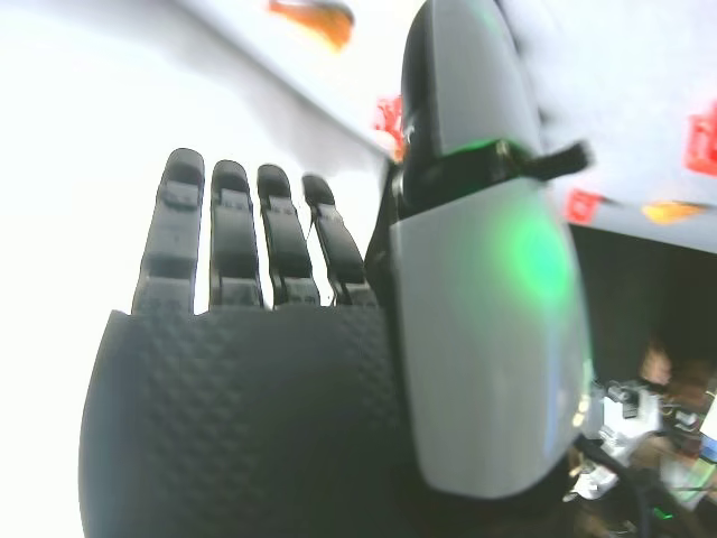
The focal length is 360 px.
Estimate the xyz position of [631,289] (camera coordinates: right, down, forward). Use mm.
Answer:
(657, 25, 843)

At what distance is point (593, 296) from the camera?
83.9 cm

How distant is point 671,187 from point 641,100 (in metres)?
0.21

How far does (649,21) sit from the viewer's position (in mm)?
188

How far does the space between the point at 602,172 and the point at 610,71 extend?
0.21m

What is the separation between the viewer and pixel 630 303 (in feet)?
2.79

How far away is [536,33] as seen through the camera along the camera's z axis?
0.738 feet

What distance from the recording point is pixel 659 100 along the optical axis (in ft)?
0.83

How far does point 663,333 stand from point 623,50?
94.3 centimetres

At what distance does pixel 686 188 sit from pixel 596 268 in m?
0.48

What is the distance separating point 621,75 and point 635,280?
785mm

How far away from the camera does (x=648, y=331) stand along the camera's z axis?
2.860ft

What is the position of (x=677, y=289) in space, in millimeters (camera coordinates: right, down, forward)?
(784, 26, 849)

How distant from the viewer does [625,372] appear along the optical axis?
88.6 centimetres

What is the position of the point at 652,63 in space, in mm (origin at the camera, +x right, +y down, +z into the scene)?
(188, -139, 218)

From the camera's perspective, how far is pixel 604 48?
0.22m

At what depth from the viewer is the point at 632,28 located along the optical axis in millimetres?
196

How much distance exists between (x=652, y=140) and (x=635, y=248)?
2.108 ft
